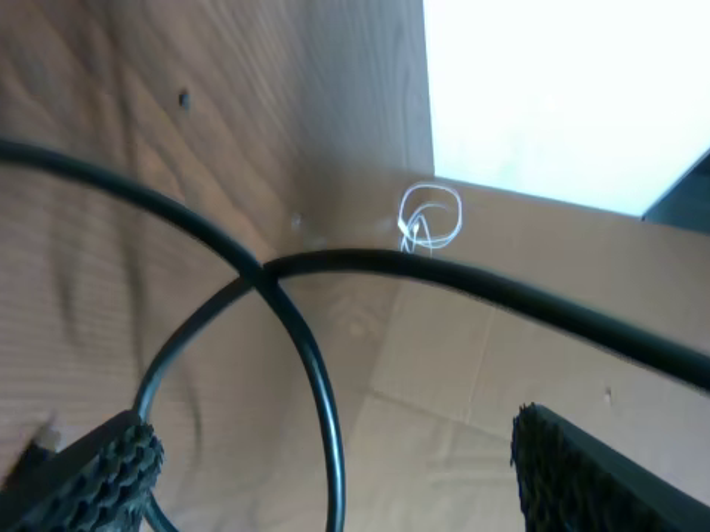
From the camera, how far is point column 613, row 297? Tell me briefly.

Close to 32.2 inches.

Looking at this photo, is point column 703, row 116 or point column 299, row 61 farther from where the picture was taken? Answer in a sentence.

I'd go with point column 703, row 116.

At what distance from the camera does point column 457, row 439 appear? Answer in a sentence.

It's about 31.8 inches away.

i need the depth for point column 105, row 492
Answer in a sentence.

The camera is 3.1 inches from point column 105, row 492.

